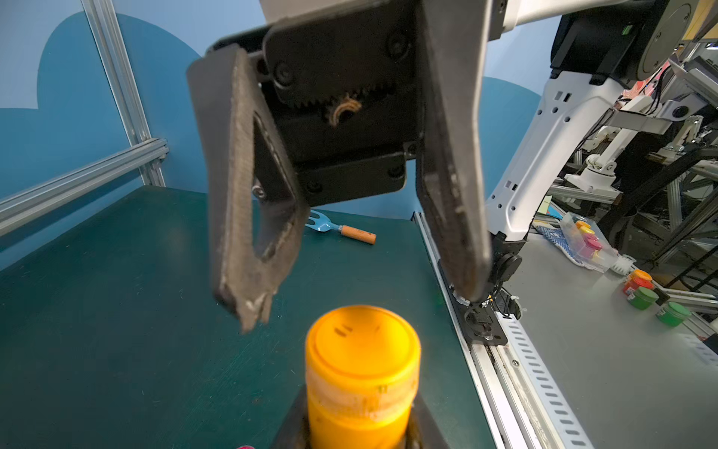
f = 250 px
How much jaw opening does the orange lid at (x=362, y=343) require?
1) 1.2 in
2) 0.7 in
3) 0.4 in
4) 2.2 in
1
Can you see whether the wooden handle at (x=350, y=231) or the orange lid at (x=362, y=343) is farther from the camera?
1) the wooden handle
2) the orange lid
1
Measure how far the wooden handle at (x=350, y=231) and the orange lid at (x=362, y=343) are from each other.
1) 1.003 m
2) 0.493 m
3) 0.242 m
2
